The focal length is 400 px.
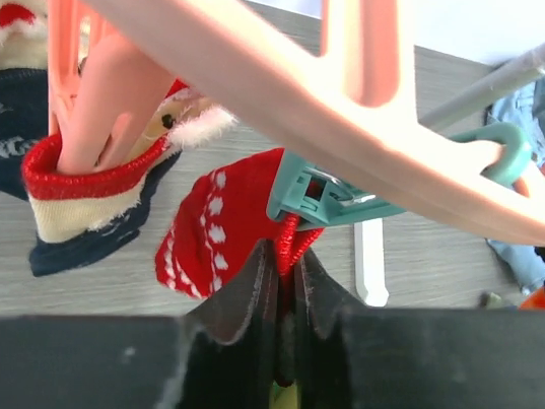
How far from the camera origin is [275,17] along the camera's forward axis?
52.6 cm

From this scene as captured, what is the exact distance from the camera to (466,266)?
0.563 m

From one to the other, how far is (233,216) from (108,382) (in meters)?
0.145

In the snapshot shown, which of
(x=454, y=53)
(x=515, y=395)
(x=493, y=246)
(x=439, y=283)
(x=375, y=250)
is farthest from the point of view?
(x=454, y=53)

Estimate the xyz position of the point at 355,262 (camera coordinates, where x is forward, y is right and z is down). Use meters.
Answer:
(0.481, 0.102, 0.070)

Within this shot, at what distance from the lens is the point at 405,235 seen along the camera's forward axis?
0.529 metres

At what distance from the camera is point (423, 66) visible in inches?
24.84

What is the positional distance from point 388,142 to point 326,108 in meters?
0.012

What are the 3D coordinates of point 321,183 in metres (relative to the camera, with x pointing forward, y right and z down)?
(0.120, 0.015, -0.006)

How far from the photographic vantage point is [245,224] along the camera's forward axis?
0.552ft

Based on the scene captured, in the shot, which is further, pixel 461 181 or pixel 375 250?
pixel 375 250

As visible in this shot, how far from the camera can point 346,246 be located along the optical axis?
486mm

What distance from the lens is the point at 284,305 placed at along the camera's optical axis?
0.376 ft

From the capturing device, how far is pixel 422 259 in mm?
532

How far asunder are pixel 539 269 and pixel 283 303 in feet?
1.944

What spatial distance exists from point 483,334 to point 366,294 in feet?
1.458

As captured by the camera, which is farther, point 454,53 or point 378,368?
point 454,53

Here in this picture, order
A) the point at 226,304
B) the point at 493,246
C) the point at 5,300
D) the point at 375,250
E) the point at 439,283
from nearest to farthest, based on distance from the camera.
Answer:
the point at 226,304, the point at 5,300, the point at 375,250, the point at 439,283, the point at 493,246

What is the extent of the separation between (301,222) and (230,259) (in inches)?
2.52

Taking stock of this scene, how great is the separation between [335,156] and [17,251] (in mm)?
363

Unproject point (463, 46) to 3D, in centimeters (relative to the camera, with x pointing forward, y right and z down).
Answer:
(65.0, 32.3, -26.8)

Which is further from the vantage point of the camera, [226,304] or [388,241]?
[388,241]

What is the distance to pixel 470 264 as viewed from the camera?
0.568 metres
